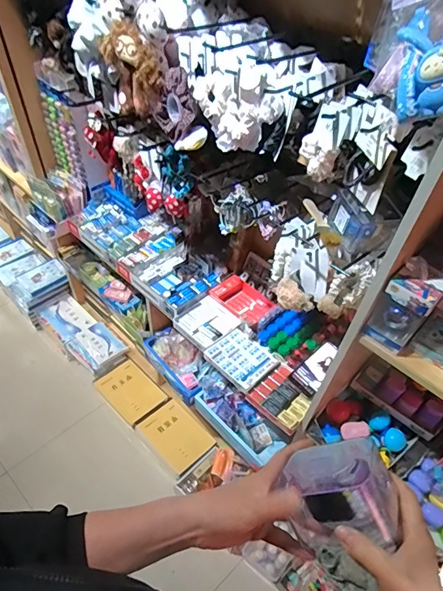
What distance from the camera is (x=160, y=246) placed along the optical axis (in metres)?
1.28

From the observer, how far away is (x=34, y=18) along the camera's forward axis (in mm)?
1052

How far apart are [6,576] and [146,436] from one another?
4.242ft

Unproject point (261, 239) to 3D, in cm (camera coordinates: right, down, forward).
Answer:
(11.6, -15.3, 120.4)

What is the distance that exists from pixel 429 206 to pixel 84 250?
135.6cm

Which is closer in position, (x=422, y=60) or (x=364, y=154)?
(x=422, y=60)

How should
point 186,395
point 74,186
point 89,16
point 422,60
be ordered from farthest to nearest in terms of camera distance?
point 74,186 → point 186,395 → point 89,16 → point 422,60

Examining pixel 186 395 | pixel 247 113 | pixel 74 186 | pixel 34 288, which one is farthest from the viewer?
pixel 34 288

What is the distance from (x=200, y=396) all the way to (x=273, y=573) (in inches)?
25.34

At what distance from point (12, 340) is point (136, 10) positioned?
5.280 feet

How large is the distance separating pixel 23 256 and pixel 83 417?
913 millimetres

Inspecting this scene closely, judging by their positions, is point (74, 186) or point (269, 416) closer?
point (269, 416)

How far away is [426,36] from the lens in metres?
0.46

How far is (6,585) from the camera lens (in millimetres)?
179

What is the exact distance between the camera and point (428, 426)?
2.697 feet

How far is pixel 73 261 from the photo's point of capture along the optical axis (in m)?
1.60

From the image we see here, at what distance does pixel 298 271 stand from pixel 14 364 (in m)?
1.64

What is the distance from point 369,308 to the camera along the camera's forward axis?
0.59m

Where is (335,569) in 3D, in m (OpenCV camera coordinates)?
(0.097, 0.235, 0.304)

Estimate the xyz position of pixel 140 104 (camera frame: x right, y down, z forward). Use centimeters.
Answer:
(-16.4, -36.7, 84.1)

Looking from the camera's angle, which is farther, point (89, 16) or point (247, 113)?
point (89, 16)

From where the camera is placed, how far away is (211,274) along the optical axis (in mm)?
1183

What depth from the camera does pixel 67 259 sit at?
160.8 centimetres
